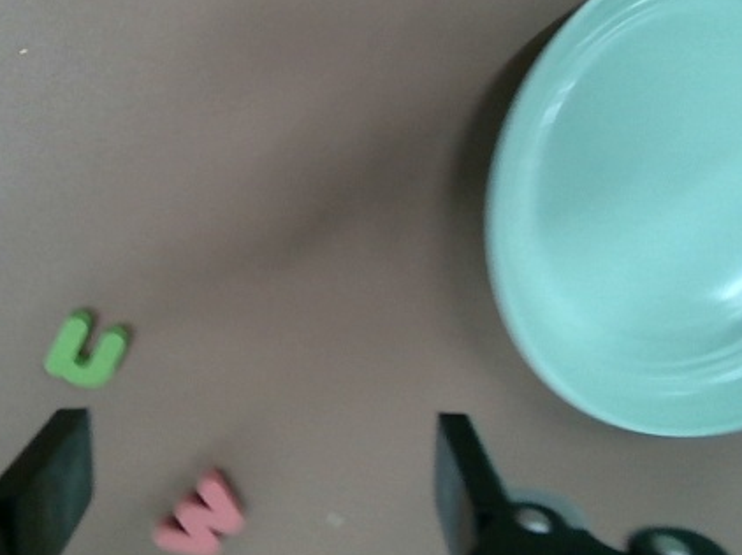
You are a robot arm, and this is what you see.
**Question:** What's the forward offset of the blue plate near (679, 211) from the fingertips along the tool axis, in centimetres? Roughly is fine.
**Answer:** Around 11 cm.

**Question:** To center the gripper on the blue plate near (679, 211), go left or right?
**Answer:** Right.

